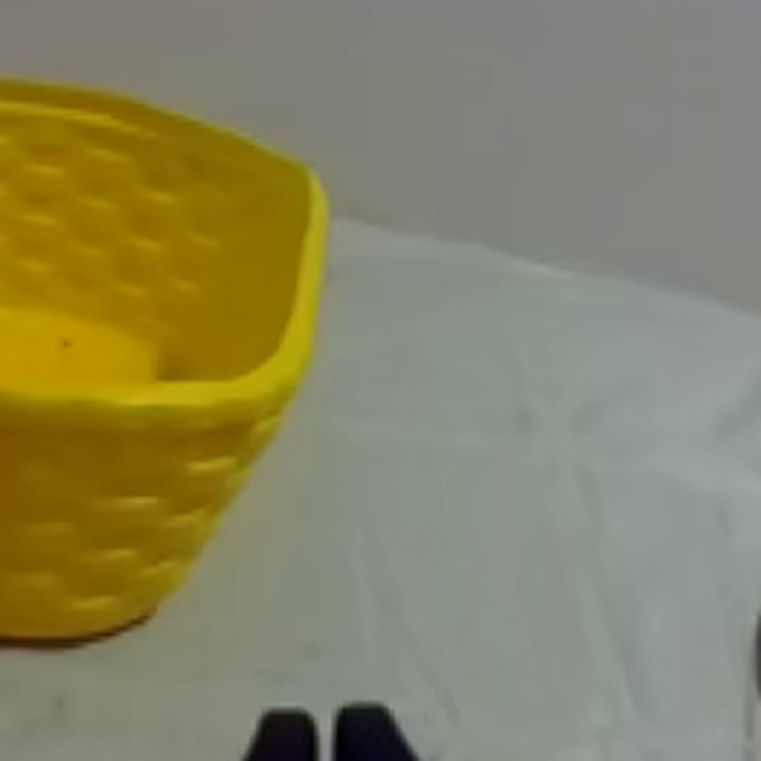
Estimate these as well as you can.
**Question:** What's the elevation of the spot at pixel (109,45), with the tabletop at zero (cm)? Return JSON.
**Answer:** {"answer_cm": 8.5}

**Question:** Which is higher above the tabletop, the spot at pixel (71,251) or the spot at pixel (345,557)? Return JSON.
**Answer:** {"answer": "spot at pixel (71,251)"}

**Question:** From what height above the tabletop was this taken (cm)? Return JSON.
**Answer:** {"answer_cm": 28.3}

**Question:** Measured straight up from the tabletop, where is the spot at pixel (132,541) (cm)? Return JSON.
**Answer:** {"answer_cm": 5.4}

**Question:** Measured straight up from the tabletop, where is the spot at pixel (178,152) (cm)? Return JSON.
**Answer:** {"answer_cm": 9.9}

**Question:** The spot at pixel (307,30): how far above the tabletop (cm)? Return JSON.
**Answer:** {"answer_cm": 11.6}

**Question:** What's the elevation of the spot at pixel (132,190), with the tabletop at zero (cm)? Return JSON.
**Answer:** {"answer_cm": 7.5}

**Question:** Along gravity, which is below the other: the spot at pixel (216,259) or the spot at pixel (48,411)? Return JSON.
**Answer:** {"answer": "spot at pixel (216,259)"}

